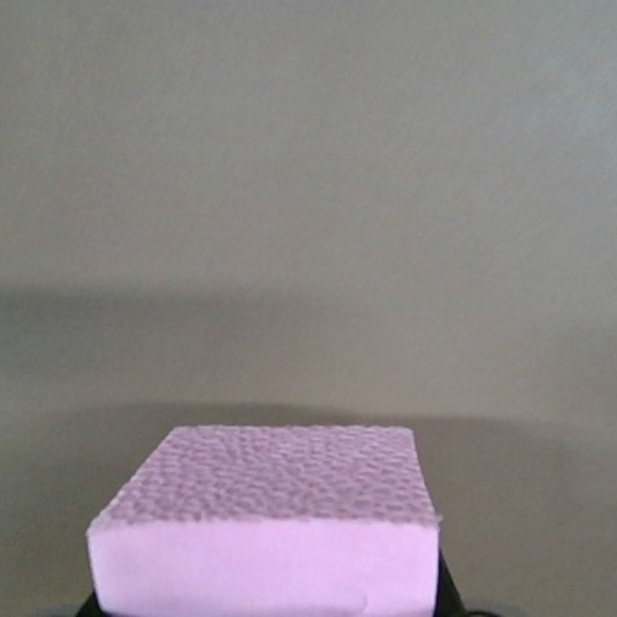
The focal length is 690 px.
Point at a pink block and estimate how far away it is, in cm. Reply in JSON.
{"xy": [264, 557], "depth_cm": 11.1}
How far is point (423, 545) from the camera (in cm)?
11.2
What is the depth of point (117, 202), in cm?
22.9
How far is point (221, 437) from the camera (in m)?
0.160
